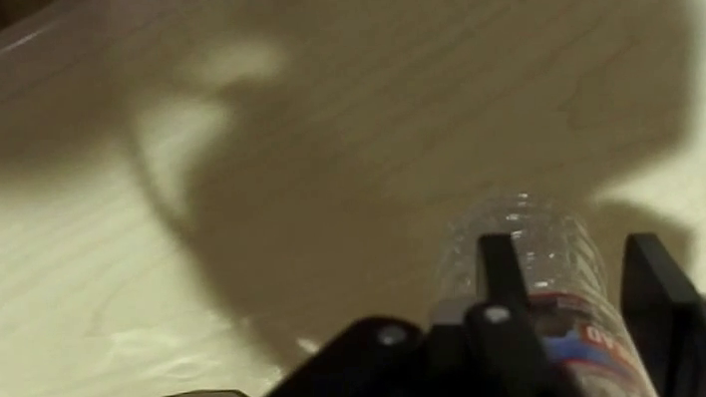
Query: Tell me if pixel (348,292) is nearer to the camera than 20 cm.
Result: no
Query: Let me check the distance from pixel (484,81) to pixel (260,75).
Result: It's about 9.1 cm.
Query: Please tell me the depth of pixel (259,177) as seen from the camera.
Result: I'd estimate 32.1 cm.
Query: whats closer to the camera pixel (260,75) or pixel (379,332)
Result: Closer: pixel (379,332)
